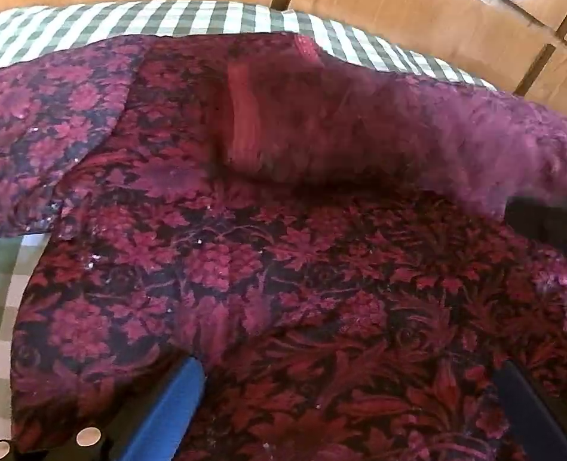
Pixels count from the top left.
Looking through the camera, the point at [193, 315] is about 126 millimetres away.
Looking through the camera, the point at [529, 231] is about 114 millimetres away.
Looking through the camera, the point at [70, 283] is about 112 millimetres away.
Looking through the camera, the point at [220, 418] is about 105 millimetres away.
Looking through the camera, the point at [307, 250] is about 149 millimetres away.
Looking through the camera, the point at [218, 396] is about 112 millimetres away.
